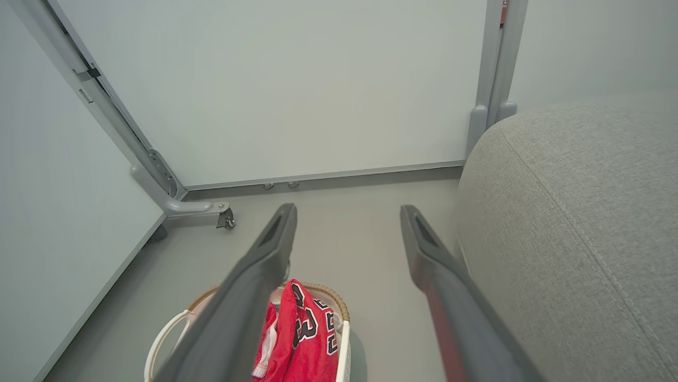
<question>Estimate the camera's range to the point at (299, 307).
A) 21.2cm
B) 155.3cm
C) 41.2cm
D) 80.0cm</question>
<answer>C</answer>
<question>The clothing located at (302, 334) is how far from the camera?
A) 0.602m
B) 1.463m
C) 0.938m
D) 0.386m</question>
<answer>D</answer>
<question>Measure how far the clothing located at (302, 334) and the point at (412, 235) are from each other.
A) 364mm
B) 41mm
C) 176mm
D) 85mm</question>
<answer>A</answer>
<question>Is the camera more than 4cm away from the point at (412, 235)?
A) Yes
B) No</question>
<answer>A</answer>
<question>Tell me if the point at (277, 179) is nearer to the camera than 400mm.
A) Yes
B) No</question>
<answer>B</answer>
